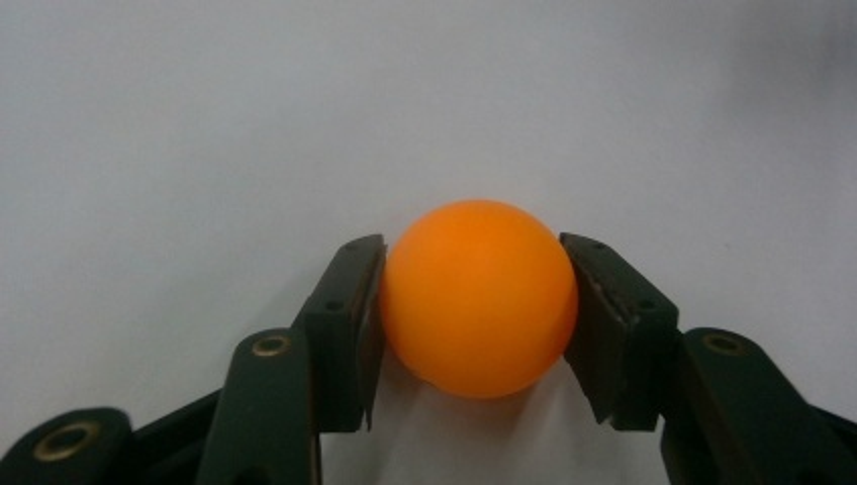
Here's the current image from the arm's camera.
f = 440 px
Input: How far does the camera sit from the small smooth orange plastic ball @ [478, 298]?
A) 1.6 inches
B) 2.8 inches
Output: B)
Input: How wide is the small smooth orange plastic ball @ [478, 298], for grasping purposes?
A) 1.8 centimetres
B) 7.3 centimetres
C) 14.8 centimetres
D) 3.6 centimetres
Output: D)
